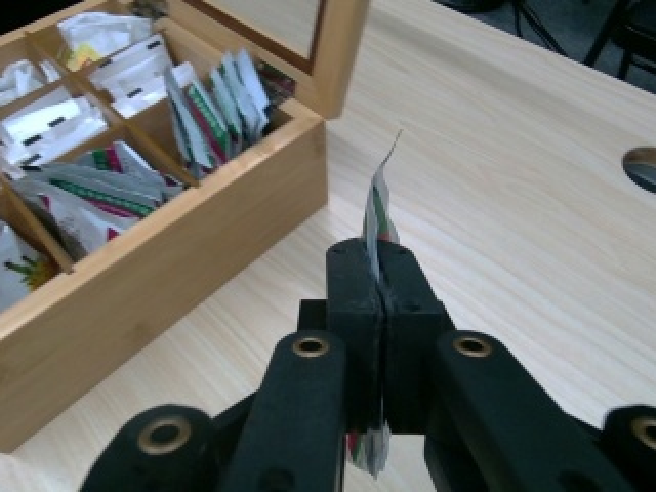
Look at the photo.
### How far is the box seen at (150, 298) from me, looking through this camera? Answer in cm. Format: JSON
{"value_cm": 23.2}

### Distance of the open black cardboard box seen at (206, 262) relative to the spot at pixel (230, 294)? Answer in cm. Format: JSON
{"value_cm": null}

